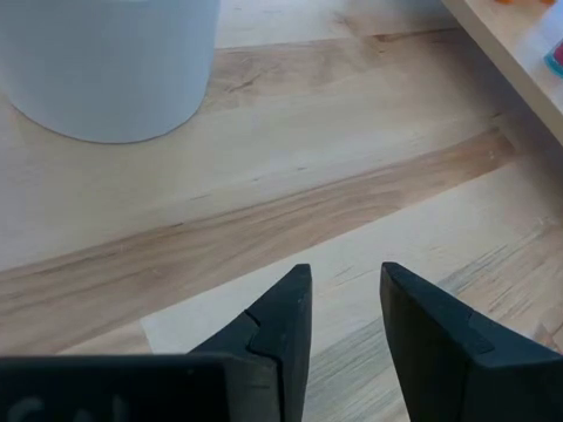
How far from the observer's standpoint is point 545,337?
7.36 inches

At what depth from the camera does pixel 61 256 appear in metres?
0.148

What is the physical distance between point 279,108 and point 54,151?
0.109m

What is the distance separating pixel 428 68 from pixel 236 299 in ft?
0.713

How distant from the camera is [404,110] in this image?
23.9 cm

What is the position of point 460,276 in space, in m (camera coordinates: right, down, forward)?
(0.093, 0.034, 0.191)

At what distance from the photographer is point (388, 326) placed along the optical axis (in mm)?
95

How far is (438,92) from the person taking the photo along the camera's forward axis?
0.258 m

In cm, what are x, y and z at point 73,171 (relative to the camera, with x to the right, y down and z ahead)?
(-8.6, -1.6, 16.4)

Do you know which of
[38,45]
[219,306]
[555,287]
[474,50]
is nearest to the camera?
[38,45]

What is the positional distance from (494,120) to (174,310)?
0.246 m

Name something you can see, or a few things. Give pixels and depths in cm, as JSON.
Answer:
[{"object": "plant pot", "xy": [96, 59], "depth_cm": 13.1}]

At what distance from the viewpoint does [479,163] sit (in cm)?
23.5

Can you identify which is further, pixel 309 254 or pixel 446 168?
pixel 446 168

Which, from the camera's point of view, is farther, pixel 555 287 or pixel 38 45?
pixel 555 287

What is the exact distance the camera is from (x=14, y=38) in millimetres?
126

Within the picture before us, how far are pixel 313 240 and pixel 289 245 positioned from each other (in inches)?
0.49

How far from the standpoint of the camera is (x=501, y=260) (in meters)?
0.202
